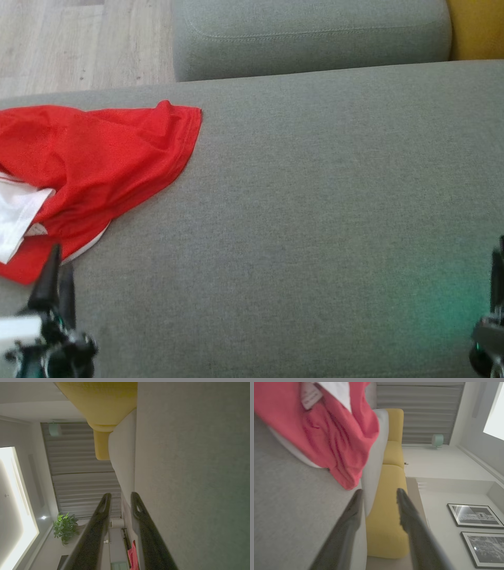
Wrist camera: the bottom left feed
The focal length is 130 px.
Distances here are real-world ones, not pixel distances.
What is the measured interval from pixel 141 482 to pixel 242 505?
9.47 inches

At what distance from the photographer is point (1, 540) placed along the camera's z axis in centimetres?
204.3

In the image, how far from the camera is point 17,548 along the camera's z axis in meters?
2.40

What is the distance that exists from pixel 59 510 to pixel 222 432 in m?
4.66

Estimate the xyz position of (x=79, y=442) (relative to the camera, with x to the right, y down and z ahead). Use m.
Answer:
(-1.315, -0.958, 3.717)

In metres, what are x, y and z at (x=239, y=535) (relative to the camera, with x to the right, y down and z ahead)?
(0.097, 0.050, 0.104)

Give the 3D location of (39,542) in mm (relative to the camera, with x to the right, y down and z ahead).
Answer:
(-2247, 1745, 3090)

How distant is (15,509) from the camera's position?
249.7 centimetres

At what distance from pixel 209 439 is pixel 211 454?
0.01 metres

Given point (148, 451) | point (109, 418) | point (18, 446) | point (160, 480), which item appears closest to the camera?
point (160, 480)

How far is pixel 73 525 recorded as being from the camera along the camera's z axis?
3.50 metres

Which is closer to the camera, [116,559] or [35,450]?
[116,559]

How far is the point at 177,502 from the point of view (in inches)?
7.08

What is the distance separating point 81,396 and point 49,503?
4.09 m

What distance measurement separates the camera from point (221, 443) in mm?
120

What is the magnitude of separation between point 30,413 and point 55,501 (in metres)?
2.54

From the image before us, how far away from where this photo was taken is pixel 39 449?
3.45m

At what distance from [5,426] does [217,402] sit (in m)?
3.55

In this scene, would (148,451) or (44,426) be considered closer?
(148,451)

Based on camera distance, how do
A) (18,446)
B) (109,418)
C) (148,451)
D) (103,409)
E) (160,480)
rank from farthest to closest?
1. (18,446)
2. (109,418)
3. (103,409)
4. (148,451)
5. (160,480)

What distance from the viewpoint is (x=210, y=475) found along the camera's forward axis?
13.1 centimetres

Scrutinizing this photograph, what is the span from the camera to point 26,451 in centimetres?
309.2

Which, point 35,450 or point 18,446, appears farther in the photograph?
point 35,450
